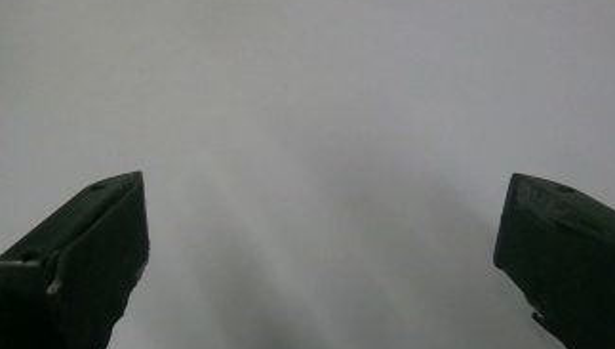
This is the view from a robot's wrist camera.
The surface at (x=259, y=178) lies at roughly 16.3 centimeters from the camera.
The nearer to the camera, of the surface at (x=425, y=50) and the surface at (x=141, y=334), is the surface at (x=141, y=334).
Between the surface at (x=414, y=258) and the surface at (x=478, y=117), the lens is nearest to the surface at (x=414, y=258).
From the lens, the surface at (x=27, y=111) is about 18.8 centimeters away.
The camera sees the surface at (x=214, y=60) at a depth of 20.0 centimeters.
